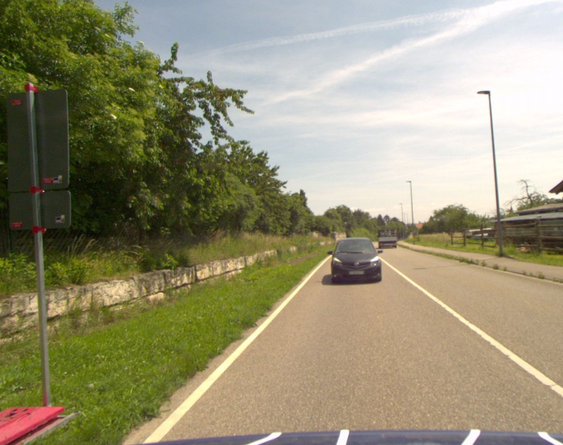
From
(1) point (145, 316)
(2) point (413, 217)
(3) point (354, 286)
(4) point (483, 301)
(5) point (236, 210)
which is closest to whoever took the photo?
(4) point (483, 301)

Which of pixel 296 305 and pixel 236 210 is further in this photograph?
pixel 236 210

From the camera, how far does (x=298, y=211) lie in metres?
40.3

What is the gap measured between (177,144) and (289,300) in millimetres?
5262

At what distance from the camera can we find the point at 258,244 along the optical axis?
79.3ft

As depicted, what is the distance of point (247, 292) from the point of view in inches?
494

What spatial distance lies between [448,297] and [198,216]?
9.26 metres

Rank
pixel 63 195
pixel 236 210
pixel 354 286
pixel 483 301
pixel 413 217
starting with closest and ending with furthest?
pixel 483 301
pixel 63 195
pixel 354 286
pixel 236 210
pixel 413 217

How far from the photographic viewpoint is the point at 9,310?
20.9 ft

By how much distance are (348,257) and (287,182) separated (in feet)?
63.8

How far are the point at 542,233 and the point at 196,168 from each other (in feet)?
51.4

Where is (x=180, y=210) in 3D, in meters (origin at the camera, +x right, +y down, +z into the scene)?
(-2.56, -0.29, 10.93)

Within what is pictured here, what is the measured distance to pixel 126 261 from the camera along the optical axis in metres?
10.6

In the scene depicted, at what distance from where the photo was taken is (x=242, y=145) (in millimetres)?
13825

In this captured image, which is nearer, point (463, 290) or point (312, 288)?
point (463, 290)

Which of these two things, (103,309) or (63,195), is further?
(63,195)

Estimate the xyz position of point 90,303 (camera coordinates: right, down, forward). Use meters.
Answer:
(-3.49, 1.55, 7.93)

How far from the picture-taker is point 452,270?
50.2 feet

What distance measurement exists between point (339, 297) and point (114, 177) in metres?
7.42

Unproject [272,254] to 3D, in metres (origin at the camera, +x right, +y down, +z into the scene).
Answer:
(-0.37, 1.99, 23.65)

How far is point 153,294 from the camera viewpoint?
10376 millimetres

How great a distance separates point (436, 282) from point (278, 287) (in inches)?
205

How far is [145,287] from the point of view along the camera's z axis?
1008 cm
